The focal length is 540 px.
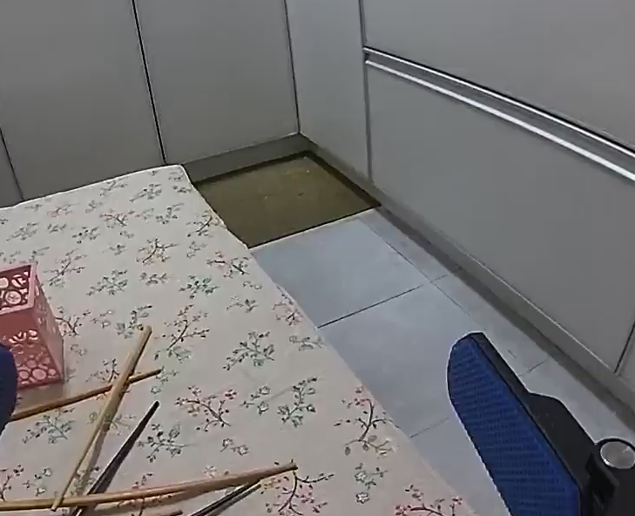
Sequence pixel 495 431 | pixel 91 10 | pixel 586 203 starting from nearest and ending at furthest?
pixel 495 431, pixel 586 203, pixel 91 10

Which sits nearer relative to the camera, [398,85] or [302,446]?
[302,446]

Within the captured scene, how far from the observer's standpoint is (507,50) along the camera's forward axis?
0.698m

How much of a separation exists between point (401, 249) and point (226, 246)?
1.901 feet

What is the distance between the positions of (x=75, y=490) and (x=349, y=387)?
0.786ft

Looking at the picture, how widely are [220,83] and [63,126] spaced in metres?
0.420

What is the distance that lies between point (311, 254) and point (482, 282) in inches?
14.34

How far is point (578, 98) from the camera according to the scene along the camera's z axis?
0.616 meters

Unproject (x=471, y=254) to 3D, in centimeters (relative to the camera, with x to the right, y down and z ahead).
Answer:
(28.5, -0.3, 96.5)

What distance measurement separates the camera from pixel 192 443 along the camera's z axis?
408mm

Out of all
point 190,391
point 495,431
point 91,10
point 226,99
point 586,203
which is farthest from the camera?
point 226,99

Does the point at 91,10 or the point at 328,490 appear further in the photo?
the point at 91,10

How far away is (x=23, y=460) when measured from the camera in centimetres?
38.4

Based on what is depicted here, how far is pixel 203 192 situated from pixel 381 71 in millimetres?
621

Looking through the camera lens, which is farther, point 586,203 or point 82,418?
point 586,203

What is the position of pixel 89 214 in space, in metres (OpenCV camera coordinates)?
(-0.324, -0.058, 0.716)

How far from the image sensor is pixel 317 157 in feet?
5.017

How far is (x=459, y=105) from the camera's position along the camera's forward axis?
2.774 feet

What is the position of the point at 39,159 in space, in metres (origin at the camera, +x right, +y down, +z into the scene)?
(-0.685, -0.235, 1.187)

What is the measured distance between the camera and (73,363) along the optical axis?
484 millimetres

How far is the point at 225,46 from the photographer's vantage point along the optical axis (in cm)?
126.9

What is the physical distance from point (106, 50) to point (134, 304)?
2.775 ft

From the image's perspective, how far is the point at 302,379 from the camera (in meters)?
0.458
